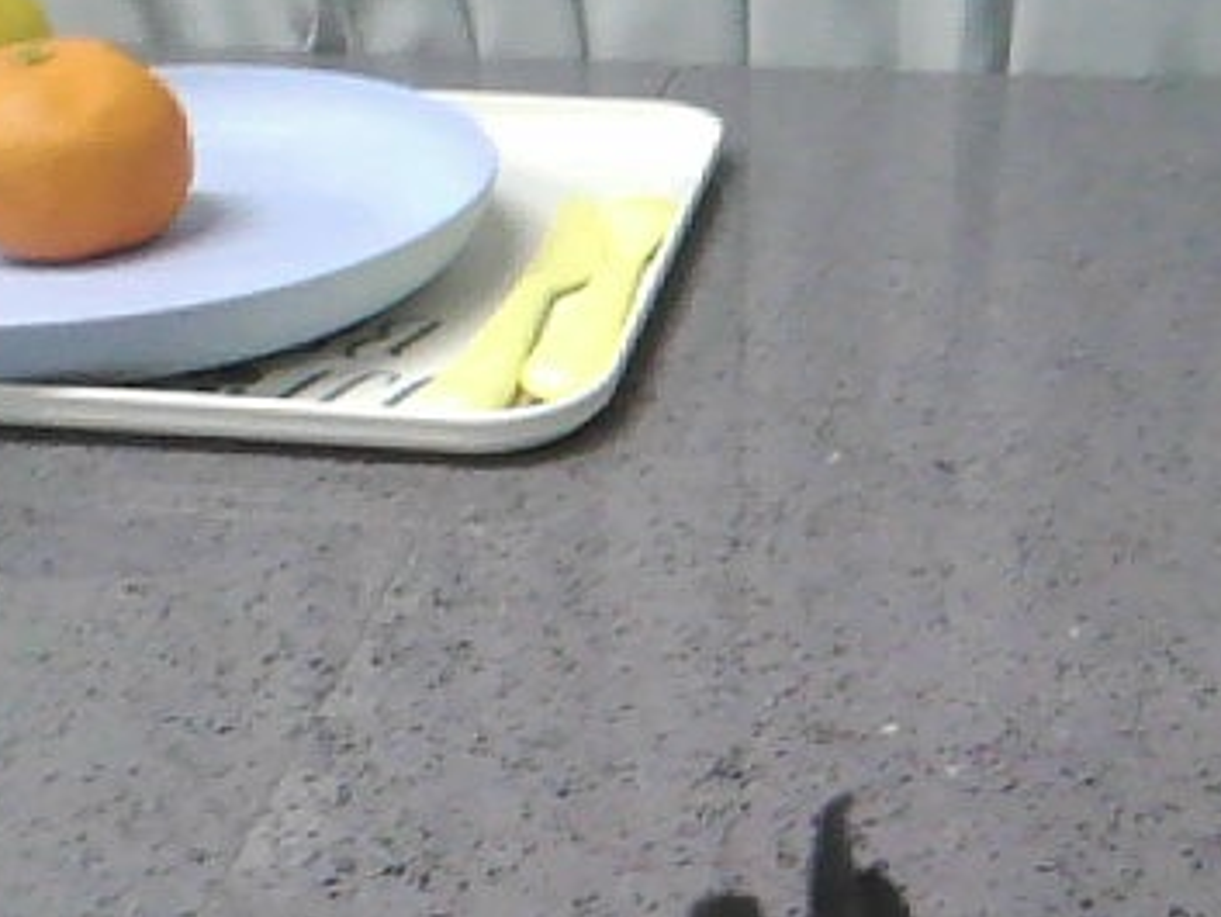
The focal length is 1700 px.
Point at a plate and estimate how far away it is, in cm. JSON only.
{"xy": [344, 185], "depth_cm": 58.3}
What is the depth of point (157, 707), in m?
0.338
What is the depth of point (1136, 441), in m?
0.437
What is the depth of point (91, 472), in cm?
42.3
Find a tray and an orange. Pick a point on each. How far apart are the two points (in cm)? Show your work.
Tray: at (344, 392), depth ≈ 45.4 cm
Orange: at (60, 140), depth ≈ 48.6 cm
Gap in the image plane ≈ 11.4 cm
Depth gap = 48.6 - 45.4 = 3.2 cm
Distance = √(gap in the image plane² + depth gap²) = √(11.4² + 3.2²) = 11.8 cm
